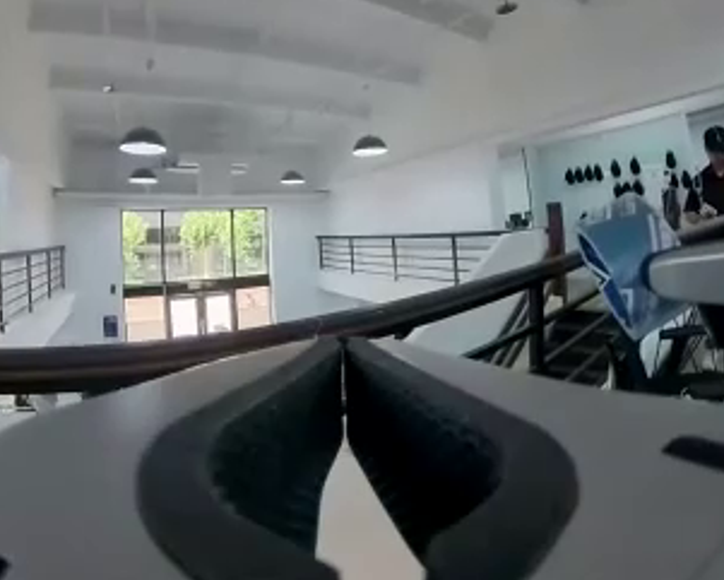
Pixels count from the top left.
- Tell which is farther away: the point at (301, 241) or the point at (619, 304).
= point at (301, 241)
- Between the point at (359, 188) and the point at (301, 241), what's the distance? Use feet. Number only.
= 4.7
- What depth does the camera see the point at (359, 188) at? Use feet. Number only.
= 21.0
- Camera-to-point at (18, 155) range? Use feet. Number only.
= 10.1
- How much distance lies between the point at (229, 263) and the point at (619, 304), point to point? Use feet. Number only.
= 21.5
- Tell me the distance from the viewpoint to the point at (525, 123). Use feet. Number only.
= 13.4
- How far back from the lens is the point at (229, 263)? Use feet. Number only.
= 20.6
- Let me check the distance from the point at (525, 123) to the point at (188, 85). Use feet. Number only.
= 15.4
